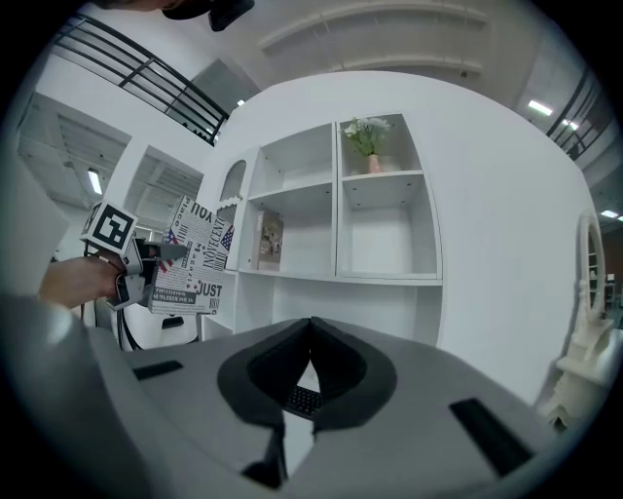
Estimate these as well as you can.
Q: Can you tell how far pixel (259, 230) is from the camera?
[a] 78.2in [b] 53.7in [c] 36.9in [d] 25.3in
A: [d]
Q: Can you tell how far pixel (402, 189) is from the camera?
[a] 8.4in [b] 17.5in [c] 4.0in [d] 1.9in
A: [b]
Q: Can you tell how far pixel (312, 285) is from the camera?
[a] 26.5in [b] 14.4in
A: [a]
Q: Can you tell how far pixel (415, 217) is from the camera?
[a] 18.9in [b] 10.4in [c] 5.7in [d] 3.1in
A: [a]
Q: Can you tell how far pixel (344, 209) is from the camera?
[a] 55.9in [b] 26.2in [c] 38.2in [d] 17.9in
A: [d]
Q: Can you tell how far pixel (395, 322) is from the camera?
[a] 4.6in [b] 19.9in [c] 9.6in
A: [b]
